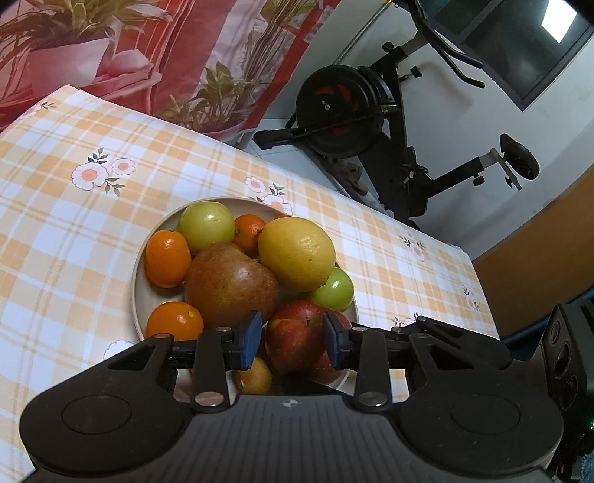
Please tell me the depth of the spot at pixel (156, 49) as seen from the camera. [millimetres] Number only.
366
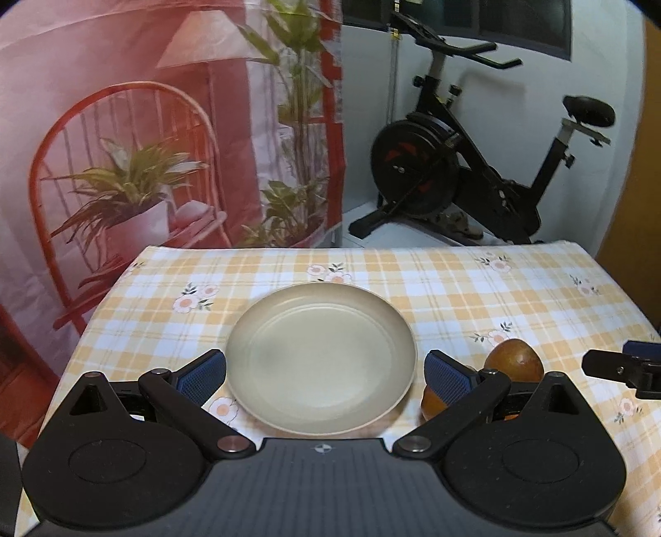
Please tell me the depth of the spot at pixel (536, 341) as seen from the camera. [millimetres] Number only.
321
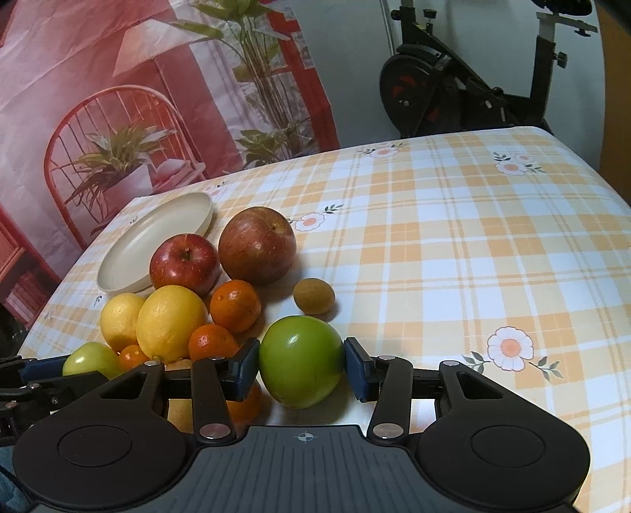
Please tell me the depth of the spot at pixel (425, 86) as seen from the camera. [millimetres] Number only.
948
